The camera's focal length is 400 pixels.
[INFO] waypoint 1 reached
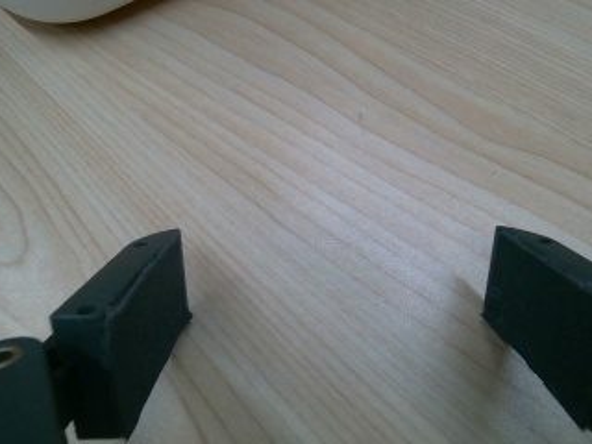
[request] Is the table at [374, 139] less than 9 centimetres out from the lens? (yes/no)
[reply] no
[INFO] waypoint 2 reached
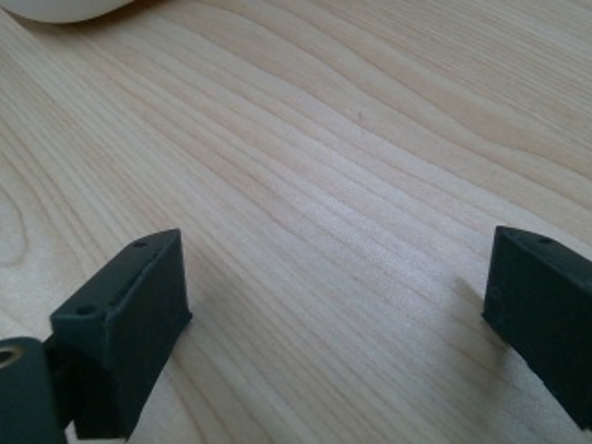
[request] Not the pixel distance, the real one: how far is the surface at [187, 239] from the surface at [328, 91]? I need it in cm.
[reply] 7.2 centimetres
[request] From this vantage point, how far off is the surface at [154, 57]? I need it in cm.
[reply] 15.4 centimetres
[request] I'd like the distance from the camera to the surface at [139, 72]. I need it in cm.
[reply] 15.0 centimetres
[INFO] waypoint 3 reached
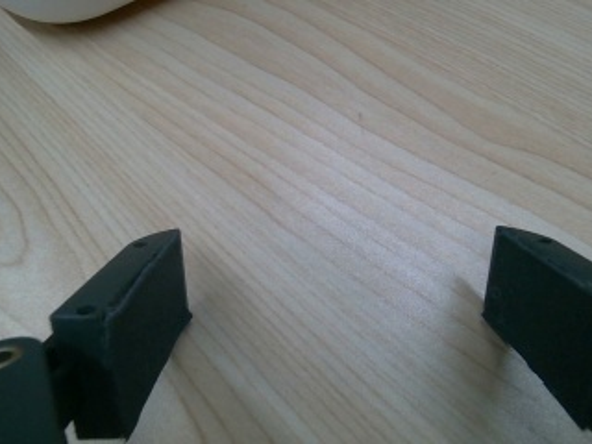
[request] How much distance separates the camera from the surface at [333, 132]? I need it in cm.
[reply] 13.5 centimetres
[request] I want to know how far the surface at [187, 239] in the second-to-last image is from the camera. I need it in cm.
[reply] 11.6 centimetres
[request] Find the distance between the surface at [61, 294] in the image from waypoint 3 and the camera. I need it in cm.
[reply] 10.9 centimetres
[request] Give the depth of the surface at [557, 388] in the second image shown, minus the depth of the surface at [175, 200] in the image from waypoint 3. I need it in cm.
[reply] -5.3 centimetres
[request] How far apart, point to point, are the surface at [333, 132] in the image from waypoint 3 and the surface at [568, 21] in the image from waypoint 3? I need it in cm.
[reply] 11.4 centimetres
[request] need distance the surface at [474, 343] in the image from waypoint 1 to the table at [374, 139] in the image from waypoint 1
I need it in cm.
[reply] 6.9 centimetres
